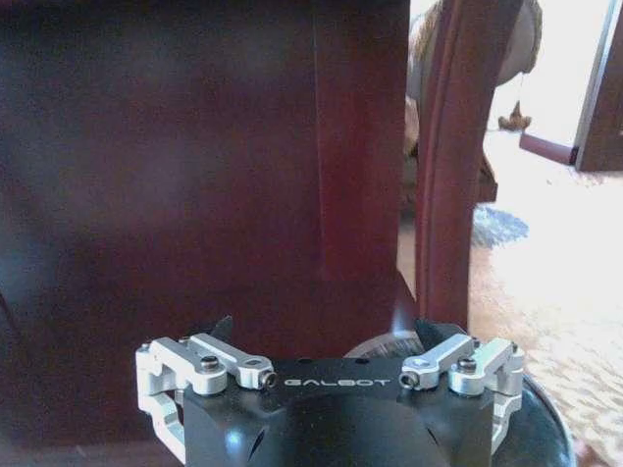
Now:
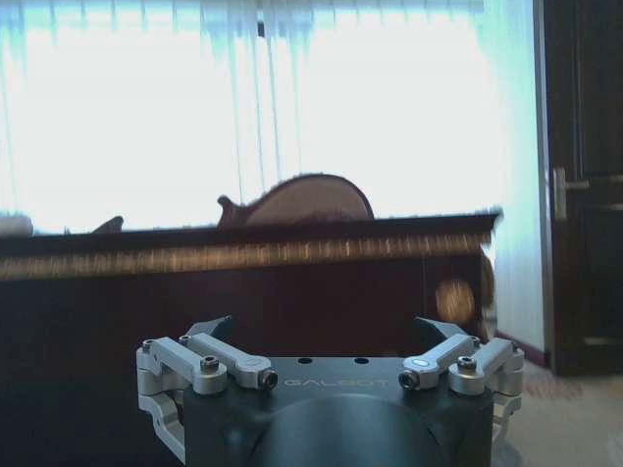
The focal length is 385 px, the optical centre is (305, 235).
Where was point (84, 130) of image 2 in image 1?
out of view
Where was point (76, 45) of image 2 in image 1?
out of view
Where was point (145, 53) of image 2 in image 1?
out of view
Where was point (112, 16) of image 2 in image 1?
out of view
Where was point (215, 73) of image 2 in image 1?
out of view
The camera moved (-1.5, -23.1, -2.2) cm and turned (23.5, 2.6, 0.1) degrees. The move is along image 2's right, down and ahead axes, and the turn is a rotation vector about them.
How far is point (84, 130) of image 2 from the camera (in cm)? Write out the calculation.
In image 1: out of view, so can't triangulate
Depth by eye ≈ 210.3 cm
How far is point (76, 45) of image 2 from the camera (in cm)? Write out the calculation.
In image 1: out of view, so can't triangulate
Depth by eye ≈ 208.8 cm
